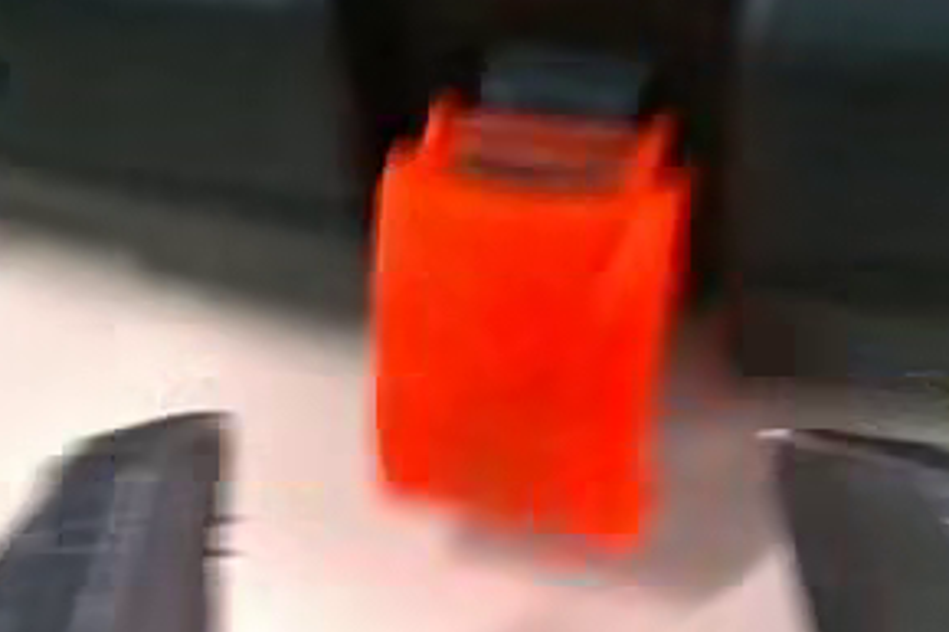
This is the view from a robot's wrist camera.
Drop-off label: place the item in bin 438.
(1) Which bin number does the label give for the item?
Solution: Bin 438
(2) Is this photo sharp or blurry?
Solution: Blurry
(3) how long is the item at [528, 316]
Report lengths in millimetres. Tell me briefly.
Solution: Tip to tip, the item at [528, 316] measures about 44 millimetres.
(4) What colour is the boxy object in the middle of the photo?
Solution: Red
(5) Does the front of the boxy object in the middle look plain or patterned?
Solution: Plain, no clear pattern
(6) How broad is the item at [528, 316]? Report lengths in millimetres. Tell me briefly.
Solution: The true width of the item at [528, 316] is 28 millimetres.
